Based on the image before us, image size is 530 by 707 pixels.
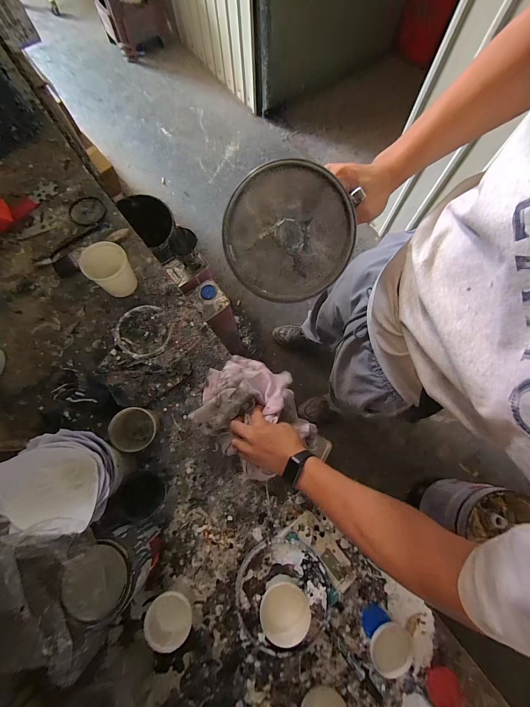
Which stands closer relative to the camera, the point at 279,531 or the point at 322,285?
the point at 322,285

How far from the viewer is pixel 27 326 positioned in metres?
0.631

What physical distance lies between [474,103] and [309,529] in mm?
643

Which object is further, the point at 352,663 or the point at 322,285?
the point at 352,663

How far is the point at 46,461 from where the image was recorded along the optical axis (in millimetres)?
406

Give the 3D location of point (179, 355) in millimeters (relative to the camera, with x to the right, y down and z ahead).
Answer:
(-184, 5, 605)

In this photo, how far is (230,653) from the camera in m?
0.461

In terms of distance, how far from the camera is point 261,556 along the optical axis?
479mm

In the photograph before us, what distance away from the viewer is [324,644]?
463 mm

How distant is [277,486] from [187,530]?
0.183 m

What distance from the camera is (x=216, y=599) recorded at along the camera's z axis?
49.0 cm

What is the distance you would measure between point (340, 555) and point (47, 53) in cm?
292.0

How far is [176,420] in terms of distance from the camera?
1.911 ft

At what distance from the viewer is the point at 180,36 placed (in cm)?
174.3

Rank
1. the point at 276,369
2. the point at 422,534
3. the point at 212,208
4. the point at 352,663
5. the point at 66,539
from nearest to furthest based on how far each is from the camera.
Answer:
the point at 422,534
the point at 66,539
the point at 352,663
the point at 276,369
the point at 212,208

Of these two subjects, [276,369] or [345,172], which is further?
[276,369]

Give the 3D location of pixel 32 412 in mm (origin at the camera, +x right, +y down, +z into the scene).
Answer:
(-473, 120, 571)

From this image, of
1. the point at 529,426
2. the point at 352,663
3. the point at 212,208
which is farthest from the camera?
the point at 212,208

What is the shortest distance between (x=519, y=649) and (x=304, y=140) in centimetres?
205.0

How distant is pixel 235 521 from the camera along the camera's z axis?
0.524 m

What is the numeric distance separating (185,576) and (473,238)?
653 millimetres

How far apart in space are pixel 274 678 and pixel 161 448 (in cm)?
41.2

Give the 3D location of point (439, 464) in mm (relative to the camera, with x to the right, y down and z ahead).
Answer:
(690, 439, 1114)
